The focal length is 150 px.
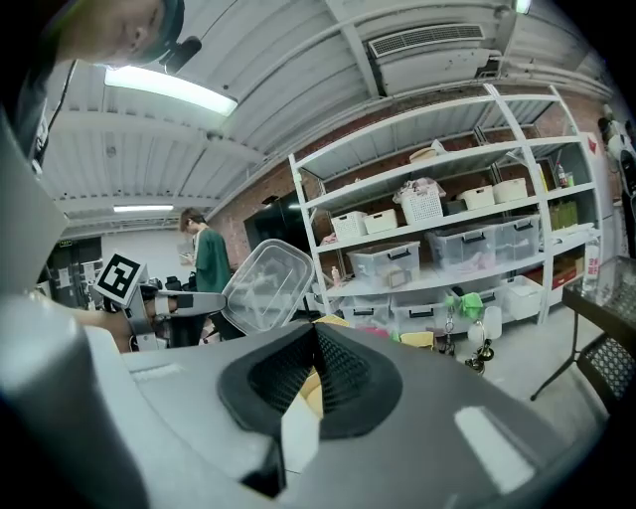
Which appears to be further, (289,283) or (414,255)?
(414,255)

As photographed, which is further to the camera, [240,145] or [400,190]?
[240,145]

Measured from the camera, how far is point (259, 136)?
72.48 inches

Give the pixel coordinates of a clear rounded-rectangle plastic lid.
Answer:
(261,287)

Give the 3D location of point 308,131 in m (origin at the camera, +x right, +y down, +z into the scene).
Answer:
(-0.089, -1.566, 1.684)

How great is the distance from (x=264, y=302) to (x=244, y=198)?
9.491ft

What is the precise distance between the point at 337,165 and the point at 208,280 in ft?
5.556

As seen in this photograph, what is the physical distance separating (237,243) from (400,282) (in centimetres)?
296.4

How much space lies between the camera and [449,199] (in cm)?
118.2

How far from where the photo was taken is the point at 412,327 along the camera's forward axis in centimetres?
97.6

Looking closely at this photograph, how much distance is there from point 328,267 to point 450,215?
4.845ft

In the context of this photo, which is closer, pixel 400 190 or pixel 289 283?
pixel 289 283

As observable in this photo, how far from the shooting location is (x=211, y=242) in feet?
3.781

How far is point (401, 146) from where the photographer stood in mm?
1258

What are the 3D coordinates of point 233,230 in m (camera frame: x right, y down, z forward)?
(-1.726, -0.429, 2.922)

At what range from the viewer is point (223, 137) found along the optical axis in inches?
49.45

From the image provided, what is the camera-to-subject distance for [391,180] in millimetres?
1057

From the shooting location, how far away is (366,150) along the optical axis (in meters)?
1.271
